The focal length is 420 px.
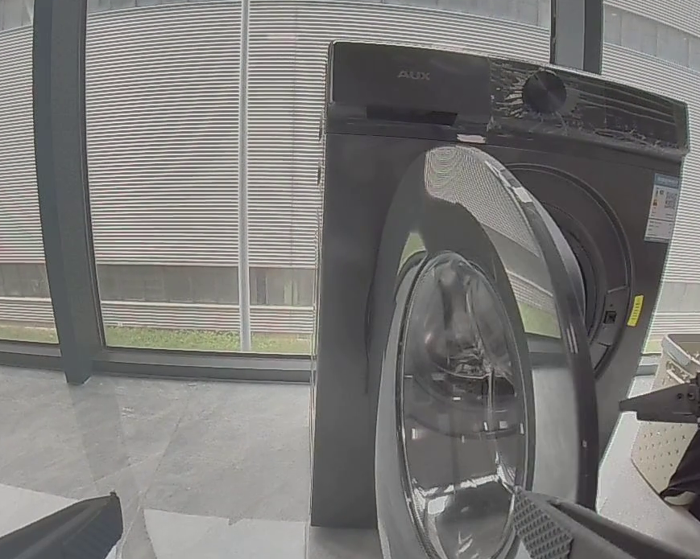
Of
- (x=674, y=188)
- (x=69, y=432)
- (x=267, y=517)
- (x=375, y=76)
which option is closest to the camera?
(x=375, y=76)

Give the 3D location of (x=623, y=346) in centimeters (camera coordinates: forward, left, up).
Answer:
(66.3, -48.1, -11.3)

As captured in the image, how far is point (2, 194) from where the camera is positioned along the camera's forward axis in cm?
108.1

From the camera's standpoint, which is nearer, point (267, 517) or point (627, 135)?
point (627, 135)

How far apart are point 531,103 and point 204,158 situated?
0.903m

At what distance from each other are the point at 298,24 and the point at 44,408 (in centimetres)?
130.9

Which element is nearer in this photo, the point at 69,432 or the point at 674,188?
the point at 674,188

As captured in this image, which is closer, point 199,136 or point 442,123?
point 442,123

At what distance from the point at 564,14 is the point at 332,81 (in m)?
1.007

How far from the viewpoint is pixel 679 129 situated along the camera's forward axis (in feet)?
1.820

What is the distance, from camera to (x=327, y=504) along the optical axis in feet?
2.302

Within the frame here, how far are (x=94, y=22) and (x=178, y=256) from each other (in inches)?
29.98

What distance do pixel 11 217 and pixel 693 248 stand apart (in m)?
2.450

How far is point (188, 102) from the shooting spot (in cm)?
107.8

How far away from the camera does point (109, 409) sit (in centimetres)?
102.8

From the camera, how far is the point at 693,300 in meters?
1.442

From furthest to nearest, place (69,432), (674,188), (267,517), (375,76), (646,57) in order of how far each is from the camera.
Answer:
(646,57) > (69,432) > (267,517) > (674,188) > (375,76)

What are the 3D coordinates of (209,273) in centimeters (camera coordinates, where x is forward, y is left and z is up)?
(122.5, 42.7, 2.1)

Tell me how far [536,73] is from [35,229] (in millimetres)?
1412

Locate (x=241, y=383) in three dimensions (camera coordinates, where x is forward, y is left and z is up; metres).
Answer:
(1.251, 0.336, -0.325)

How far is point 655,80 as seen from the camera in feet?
3.612

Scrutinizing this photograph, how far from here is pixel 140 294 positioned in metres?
1.222

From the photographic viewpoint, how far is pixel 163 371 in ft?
4.031
